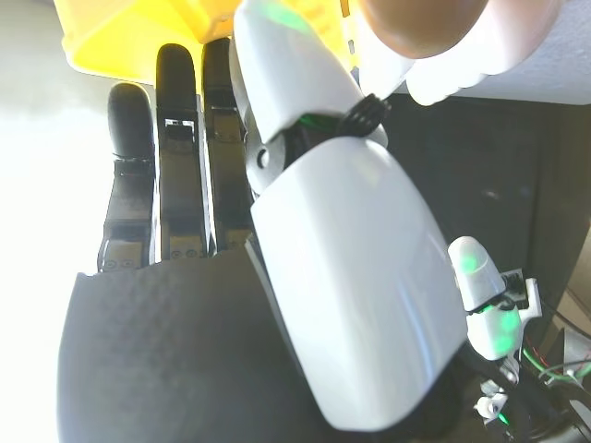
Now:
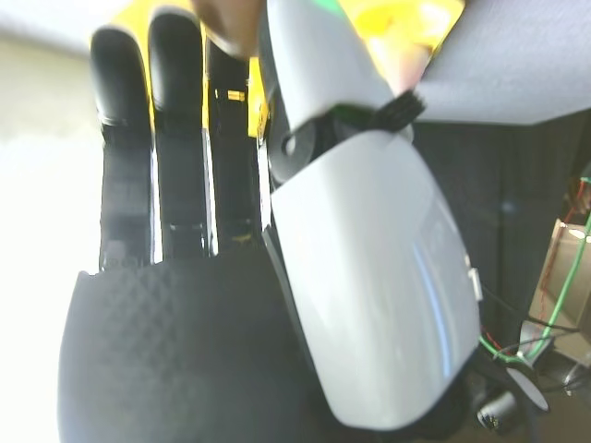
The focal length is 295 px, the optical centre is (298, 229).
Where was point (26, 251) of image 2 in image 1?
[0, 259]
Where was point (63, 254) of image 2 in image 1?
[46, 260]
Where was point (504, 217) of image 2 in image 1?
[538, 207]
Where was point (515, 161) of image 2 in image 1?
[556, 145]
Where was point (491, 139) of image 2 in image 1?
[531, 120]
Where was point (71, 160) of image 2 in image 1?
[50, 147]
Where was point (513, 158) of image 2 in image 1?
[554, 141]
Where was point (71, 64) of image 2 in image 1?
[44, 25]
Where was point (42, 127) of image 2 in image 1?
[11, 107]
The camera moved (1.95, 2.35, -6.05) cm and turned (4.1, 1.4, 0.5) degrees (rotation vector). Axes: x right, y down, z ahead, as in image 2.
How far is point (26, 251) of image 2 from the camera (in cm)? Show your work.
In image 1: (0, 259)
Lens distortion: too large to triangulate
Depth ≈ 30.2 cm
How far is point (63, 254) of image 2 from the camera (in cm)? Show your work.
In image 1: (46, 260)
Lens distortion: too large to triangulate
Depth ≈ 32.7 cm
